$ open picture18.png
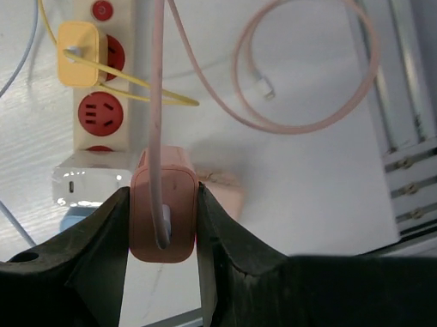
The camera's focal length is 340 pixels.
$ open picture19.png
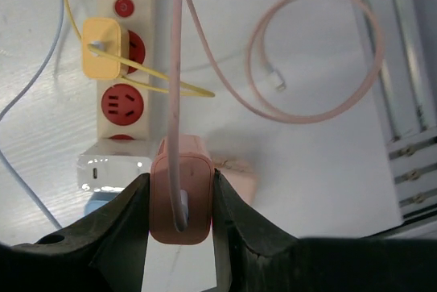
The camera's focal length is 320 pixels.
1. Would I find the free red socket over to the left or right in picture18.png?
left
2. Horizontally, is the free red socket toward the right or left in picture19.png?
left
